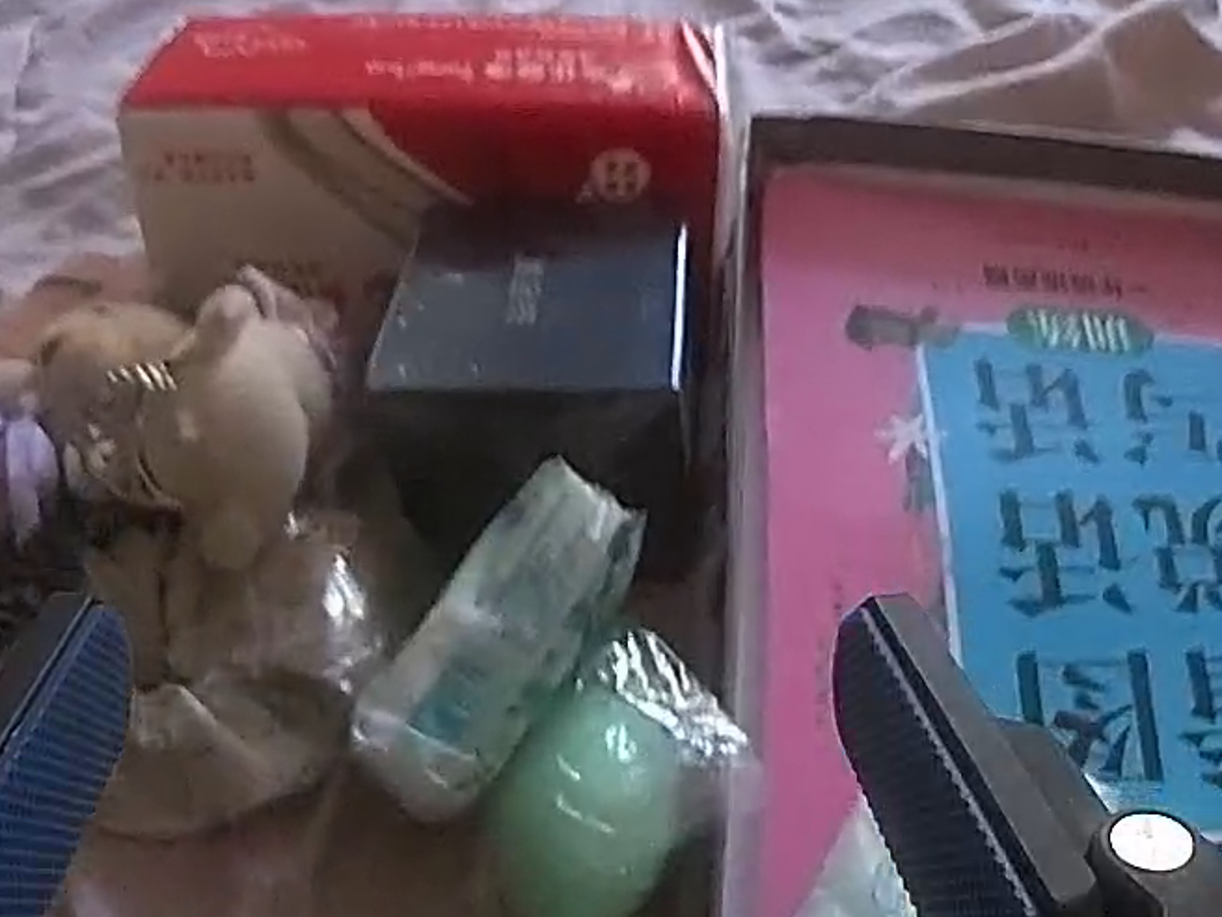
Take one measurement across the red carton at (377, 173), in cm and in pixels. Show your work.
True size ≈ 17.4 cm
Opposite edges: (129, 173), (723, 173)
Size in the image = 723 - 129 = 594 px
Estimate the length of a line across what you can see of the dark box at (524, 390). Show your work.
True size ≈ 7.4 cm
Opposite edges: (367, 390), (688, 390)
Size in the image = 688 - 367 = 321 px
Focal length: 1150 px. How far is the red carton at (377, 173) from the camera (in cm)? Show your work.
Depth = focal length * true size / size in the image = 1150 * 17.4 / 594 = 33.7 cm
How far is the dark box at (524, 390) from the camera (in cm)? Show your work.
Depth = focal length * true size / size in the image = 1150 * 7.4 / 321 = 26.5 cm
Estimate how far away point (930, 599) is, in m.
0.27
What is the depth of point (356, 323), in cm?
35.4
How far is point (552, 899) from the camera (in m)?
0.20
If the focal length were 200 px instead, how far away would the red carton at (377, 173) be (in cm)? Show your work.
Depth = focal length * true size / size in the image = 200 * 17.4 / 594 = 5.9 cm
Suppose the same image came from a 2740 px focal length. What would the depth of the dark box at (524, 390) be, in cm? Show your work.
Depth = focal length * true size / size in the image = 2740 * 7.4 / 321 = 63.2 cm
